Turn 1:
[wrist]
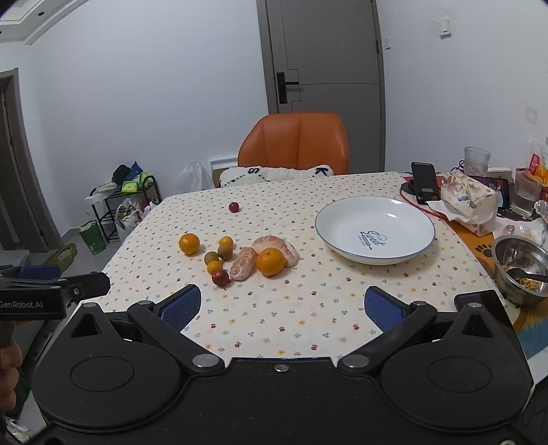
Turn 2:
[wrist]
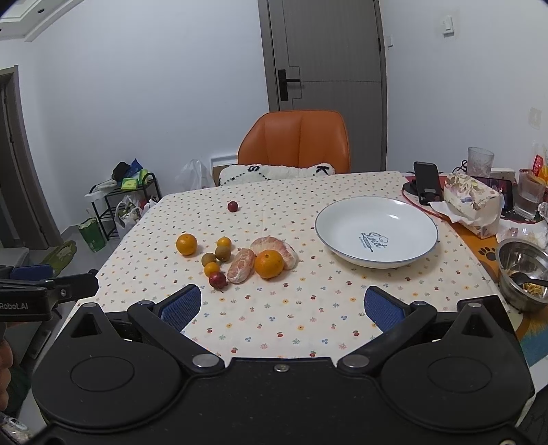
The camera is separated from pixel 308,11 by 1.307 m.
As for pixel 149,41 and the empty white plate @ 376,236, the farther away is pixel 149,41.
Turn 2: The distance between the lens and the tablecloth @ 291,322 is 0.294 m.
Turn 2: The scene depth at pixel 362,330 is 0.270 m.
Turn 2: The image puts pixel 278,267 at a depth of 0.356 m.
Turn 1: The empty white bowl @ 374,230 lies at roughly 0.443 m from the camera.
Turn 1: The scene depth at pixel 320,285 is 0.348 m.
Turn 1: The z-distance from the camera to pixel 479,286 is 0.284 m.
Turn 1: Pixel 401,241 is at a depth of 0.402 m.
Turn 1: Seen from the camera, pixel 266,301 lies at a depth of 0.333 m.
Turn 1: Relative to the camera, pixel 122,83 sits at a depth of 1.504 m.
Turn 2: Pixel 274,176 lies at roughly 0.939 m from the camera.
